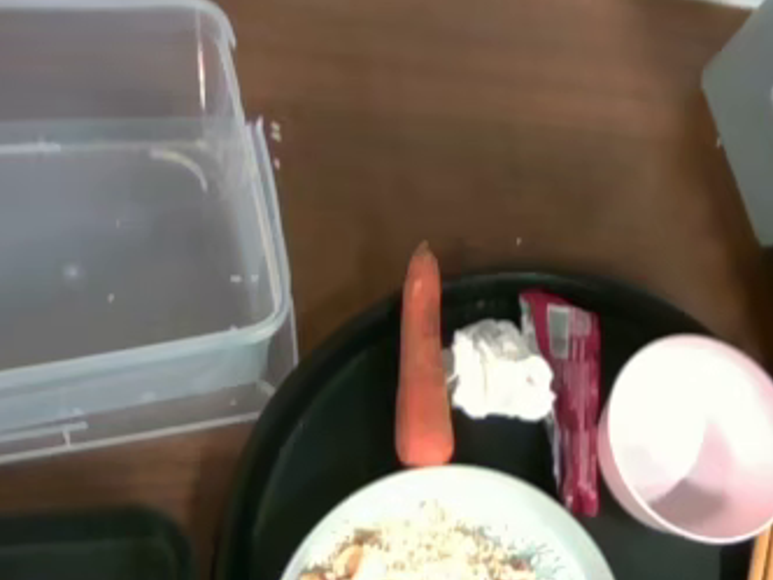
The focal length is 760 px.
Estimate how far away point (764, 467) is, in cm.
44.5
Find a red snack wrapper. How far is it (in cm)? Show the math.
Pixel: (562, 327)
Endpoints: (554, 297), (598, 493)
Apparent size = √((598 - 554)² + (493 - 297)²) = 201 px
Real size ≈ 12.2 cm
Distance from the camera = focal length × real size / apparent size = 760 × 12.2 / 201 = 46.1 cm
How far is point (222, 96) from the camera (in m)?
0.37
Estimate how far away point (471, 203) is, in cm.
50.1
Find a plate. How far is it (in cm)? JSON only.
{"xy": [485, 499], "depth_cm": 41.2}
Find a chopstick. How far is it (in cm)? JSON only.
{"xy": [764, 576], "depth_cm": 44.1}
